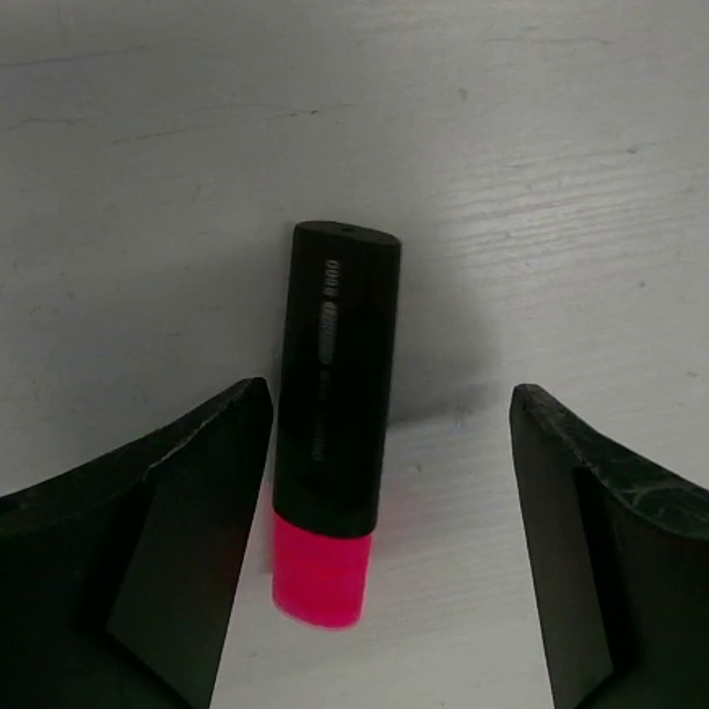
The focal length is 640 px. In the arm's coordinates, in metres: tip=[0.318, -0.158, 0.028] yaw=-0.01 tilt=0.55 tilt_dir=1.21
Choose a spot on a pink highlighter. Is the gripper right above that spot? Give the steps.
Pink highlighter: at (342, 309)
Where the gripper would land: (387, 396)
Offset right in the picture ~ -0.010 m
Offset up in the picture ~ 0.024 m
Picture right, in the arm's axes = (cos(yaw), sin(yaw)) = (cos(-0.01), sin(-0.01)) = (1.000, -0.010)
Picture up, in the arm's axes = (-sin(yaw), cos(yaw)) = (0.010, 1.000)
Move = offset right * picture right + offset up * picture up = -0.010 * (1.000, -0.010) + 0.024 * (0.010, 1.000) = (-0.010, 0.024) m
New position = tip + move = (0.318, -0.158) + (-0.010, 0.024) = (0.308, -0.134) m
Distance to move = sqrt((-0.010)**2 + 0.024**2) = 0.026 m
Lined up (within 0.02 m)? 0.026 >= 0.02, so no
